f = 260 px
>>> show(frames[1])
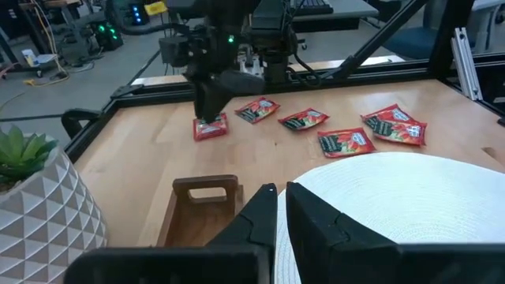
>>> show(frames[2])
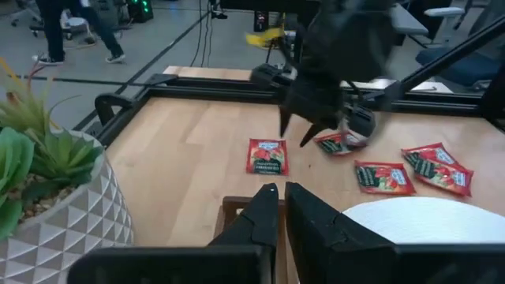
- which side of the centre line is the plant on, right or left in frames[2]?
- Left.
